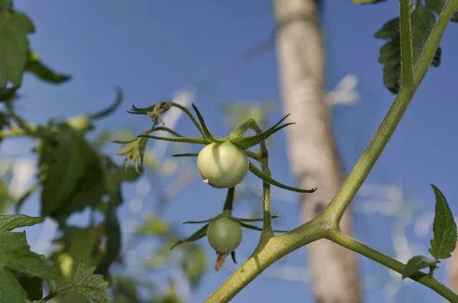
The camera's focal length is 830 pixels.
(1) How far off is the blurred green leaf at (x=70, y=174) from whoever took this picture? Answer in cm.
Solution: 35.1 centimetres.
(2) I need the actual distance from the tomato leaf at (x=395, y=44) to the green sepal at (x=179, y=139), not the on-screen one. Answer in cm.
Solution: About 10.5 centimetres apart.
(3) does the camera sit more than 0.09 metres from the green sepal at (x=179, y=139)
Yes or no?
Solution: Yes
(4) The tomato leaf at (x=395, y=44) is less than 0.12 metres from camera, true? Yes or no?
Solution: No
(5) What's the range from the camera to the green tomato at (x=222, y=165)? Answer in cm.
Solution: 21.2 centimetres from the camera.
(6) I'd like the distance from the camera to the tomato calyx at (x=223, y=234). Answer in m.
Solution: Approximately 0.233 metres.
